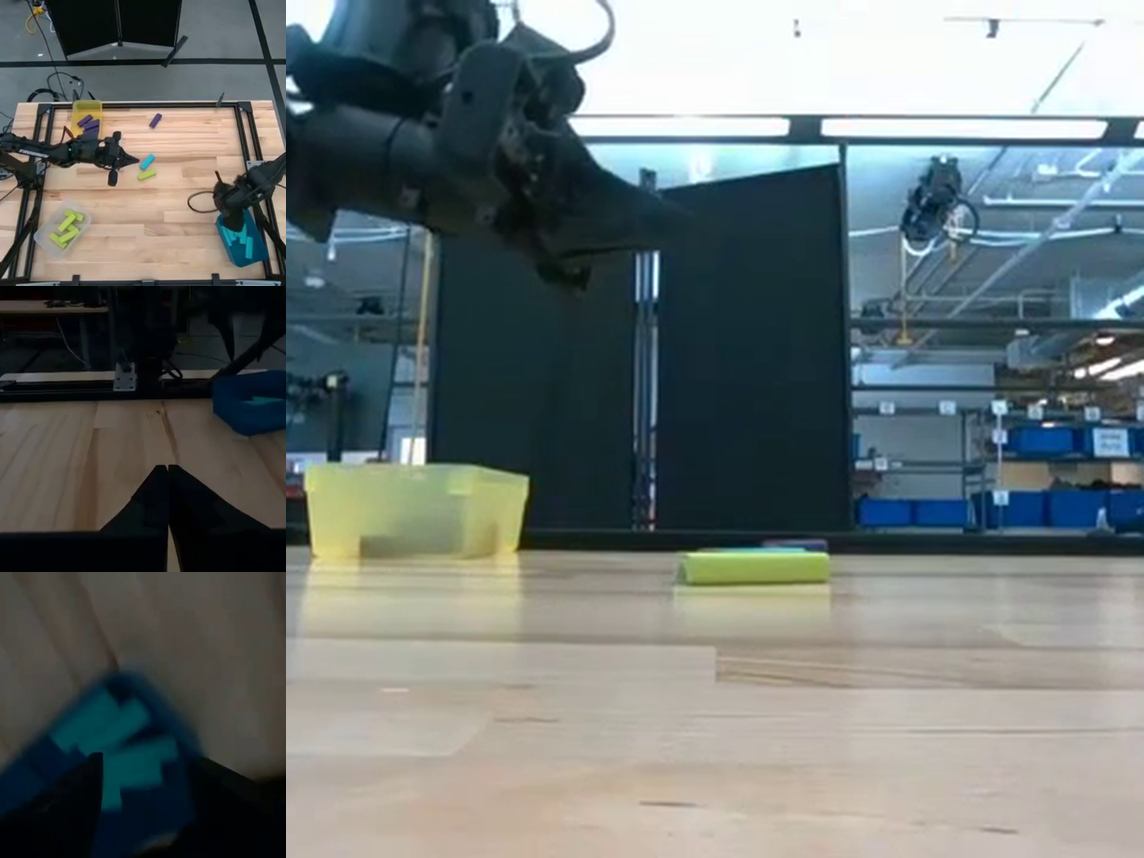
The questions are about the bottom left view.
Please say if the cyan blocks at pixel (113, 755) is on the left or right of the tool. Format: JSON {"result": "left"}
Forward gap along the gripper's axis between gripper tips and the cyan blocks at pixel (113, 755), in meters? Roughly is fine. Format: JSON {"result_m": 0.10}
